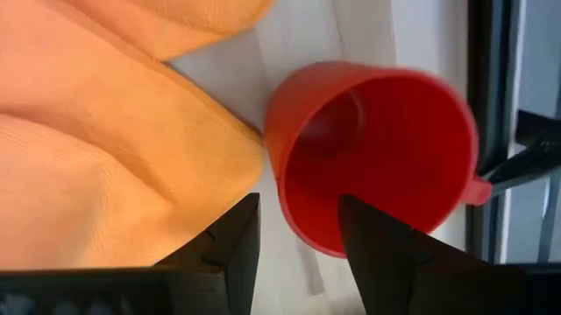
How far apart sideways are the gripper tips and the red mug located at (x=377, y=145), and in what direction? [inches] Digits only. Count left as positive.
-2.0
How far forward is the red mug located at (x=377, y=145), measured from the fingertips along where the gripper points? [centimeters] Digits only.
7.7
